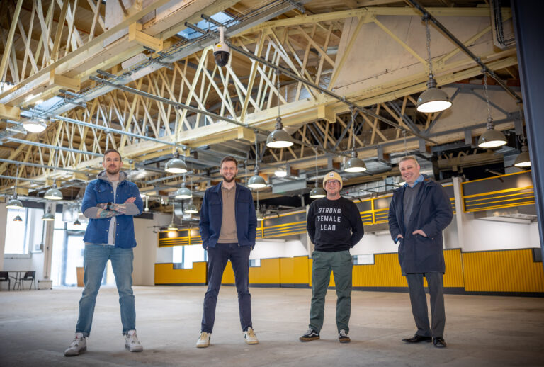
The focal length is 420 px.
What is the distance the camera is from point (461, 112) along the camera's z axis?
35.2 feet

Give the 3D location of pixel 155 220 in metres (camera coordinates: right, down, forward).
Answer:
(-7.34, 2.34, 26.56)

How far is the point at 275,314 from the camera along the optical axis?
22.4ft

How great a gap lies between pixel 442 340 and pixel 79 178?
47.5ft

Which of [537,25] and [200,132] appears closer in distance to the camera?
[537,25]

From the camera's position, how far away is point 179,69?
1050 cm

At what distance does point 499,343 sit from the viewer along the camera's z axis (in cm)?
375

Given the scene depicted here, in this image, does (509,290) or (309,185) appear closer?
(509,290)

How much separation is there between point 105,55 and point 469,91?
7979 millimetres

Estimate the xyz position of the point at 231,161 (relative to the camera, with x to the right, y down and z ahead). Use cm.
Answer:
(-41, -22, 420)

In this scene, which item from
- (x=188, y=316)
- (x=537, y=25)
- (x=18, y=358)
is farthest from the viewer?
(x=188, y=316)

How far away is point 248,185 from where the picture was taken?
10180 mm

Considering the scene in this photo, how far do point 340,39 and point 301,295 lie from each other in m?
7.35

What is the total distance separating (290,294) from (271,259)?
6.18 meters

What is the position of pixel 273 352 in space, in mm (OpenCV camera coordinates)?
(9, 1396, 3482)

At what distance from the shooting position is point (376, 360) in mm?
3117

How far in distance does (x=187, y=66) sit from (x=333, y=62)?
15.4 ft

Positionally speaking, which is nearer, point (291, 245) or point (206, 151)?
point (206, 151)

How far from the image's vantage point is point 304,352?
3.46 meters

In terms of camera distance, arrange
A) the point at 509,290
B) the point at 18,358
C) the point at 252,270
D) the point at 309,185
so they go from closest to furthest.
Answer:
the point at 18,358, the point at 509,290, the point at 309,185, the point at 252,270

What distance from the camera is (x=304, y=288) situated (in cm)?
1766

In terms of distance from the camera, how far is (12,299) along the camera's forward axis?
11.9m

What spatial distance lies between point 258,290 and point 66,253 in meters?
13.7
